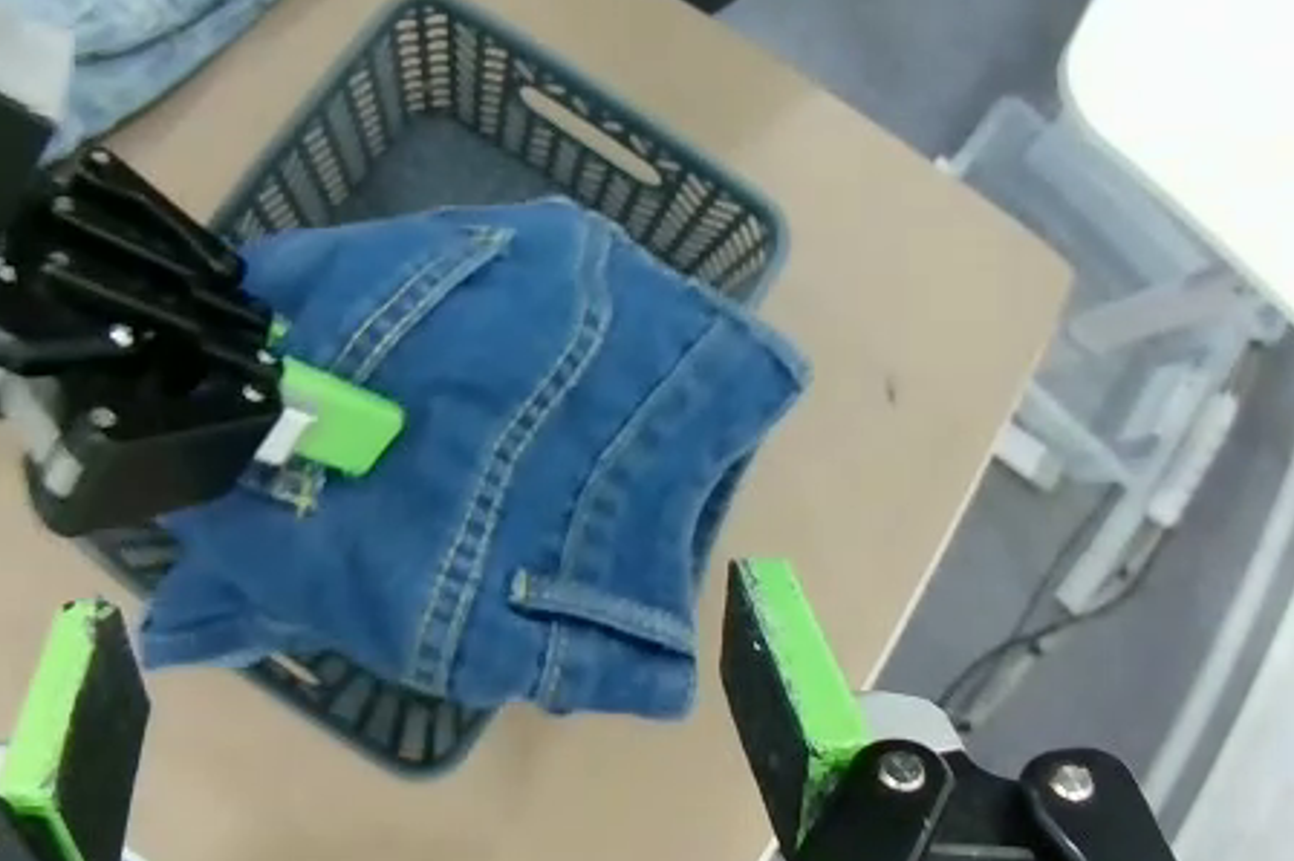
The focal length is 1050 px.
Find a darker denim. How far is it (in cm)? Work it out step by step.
Location: (518, 559)
Opposite edges: (448, 697), (513, 207)
Apparent span = sqrt((513 - 448)**2 + (697 - 207)**2) = 494 px
True span ~ 14.7 cm
Distance = focal length * true span / apparent span = 1050 * 14.7 / 494 = 31.2 cm
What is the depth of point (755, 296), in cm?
46.4
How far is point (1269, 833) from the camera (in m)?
1.20
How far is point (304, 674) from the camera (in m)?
0.44
